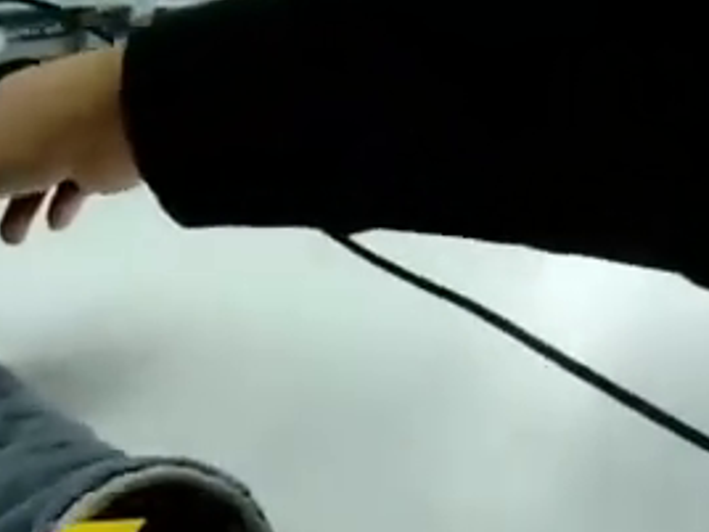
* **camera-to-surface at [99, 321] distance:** 13 in
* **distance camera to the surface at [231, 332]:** 13 in
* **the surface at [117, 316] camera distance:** 14 in
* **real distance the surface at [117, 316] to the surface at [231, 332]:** 3 in
